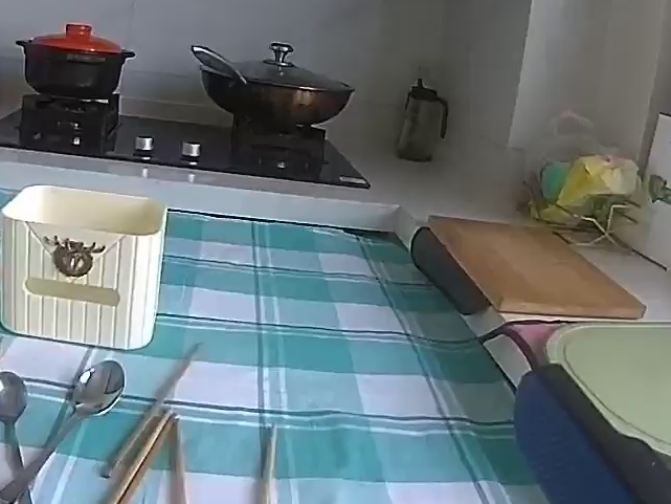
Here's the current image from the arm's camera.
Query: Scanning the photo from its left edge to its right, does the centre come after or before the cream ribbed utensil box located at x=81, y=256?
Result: After.
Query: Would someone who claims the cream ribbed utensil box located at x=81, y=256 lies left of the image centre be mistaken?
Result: No.
